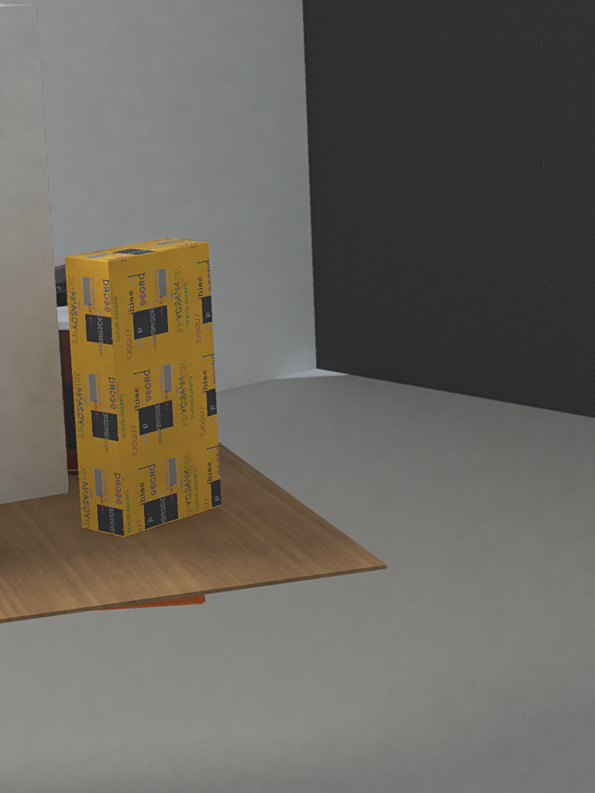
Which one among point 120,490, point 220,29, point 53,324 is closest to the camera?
point 120,490

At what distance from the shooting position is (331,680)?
11.971ft

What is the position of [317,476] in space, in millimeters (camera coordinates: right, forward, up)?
(47, 5014, -191)

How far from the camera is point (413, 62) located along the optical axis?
18.836ft

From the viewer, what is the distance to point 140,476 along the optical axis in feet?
4.35

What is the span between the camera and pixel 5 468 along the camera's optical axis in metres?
1.41

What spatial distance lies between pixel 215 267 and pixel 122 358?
463.8cm

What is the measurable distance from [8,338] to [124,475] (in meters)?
0.15

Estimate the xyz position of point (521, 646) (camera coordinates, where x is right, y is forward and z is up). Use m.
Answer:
(0.404, 3.782, -0.450)

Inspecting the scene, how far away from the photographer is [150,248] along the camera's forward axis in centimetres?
132.7

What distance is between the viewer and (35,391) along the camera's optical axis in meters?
1.41

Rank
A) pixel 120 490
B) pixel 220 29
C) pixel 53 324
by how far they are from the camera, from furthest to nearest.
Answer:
pixel 220 29 → pixel 53 324 → pixel 120 490

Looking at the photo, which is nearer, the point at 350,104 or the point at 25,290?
the point at 25,290

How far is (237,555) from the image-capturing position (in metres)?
1.27

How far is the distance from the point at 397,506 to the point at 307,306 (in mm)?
1560

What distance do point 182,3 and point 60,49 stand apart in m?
0.43

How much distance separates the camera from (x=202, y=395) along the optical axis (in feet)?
4.46

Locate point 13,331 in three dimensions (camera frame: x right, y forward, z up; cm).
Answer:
(-18.9, 139.7, 4.4)

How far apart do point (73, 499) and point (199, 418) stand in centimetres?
11.8

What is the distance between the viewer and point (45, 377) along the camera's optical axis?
55.65 inches

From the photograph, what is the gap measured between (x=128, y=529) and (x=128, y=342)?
0.12 m

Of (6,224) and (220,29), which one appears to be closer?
(6,224)

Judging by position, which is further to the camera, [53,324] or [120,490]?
[53,324]
